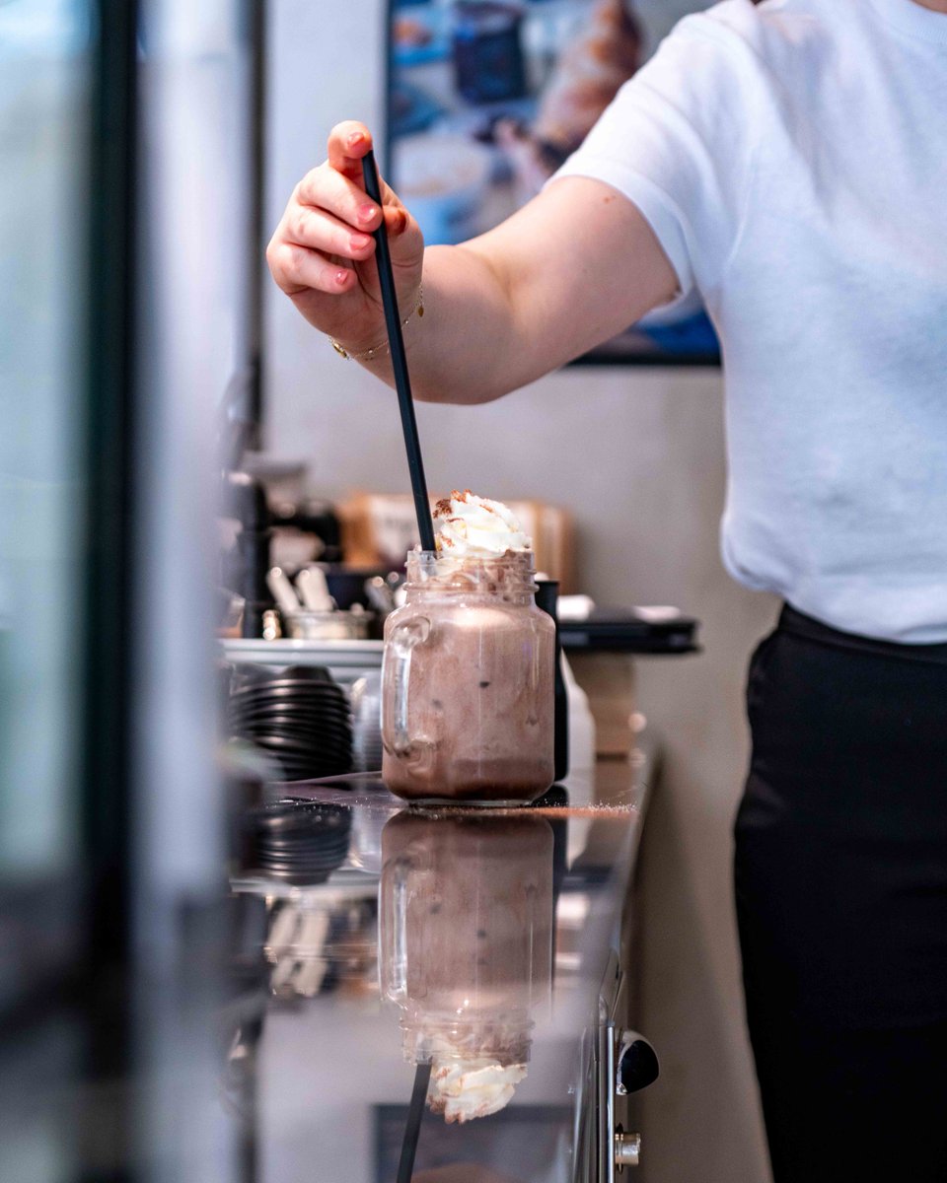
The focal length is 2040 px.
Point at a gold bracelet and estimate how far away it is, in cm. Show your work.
Position in the image: (381, 344)
Edge pixels: (339, 356), (422, 306)
Apparent span = sqrt((422 - 339)^2 + (356 - 306)^2) = 97 px
Actual span: about 5.4 cm
Distance from the camera = focal length * actual span / apparent span = 2040 * 5.4 / 97 = 113.6 cm
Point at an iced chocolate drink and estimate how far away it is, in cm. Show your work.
Position in the image: (470, 667)
Edge pixels: (466, 800), (474, 499)
Apparent span = sqrt((474 - 466)^2 + (800 - 499)^2) = 301 px
Actual span: about 15.7 cm
Distance from the camera = focal length * actual span / apparent span = 2040 * 15.7 / 301 = 106.4 cm
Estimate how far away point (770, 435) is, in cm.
127.4
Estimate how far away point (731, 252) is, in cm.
127.2
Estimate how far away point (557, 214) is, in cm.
122.7
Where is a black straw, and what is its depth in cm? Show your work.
Position in the image: (398, 357)
Edge pixels: (369, 152), (426, 549)
Apparent span = sqrt((426 - 369)^2 + (549 - 152)^2) = 401 px
Actual span: about 20.4 cm
Distance from the camera = focal length * actual span / apparent span = 2040 * 20.4 / 401 = 103.8 cm
